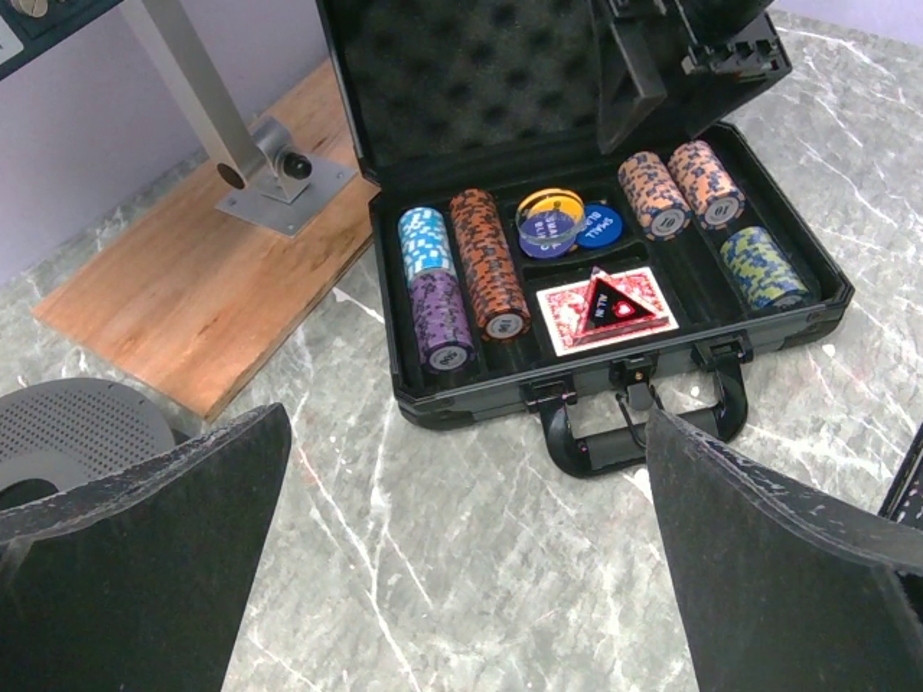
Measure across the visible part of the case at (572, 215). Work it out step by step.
Real size ≈ 32.0 cm
Edge pixels: (377, 253), (770, 177)
Size in the image = √((770 - 377)² + (253 - 177)²) = 400 px
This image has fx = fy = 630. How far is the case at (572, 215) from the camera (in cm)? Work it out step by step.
Distance = focal length · real size / size in the image = 630 · 32.0 / 400 = 50.4 cm
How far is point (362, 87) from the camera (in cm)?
51.0
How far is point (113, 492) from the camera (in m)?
0.091
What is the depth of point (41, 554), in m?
0.068
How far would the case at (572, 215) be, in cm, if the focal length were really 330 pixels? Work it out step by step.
Distance = focal length · real size / size in the image = 330 · 32.0 / 400 = 26.4 cm
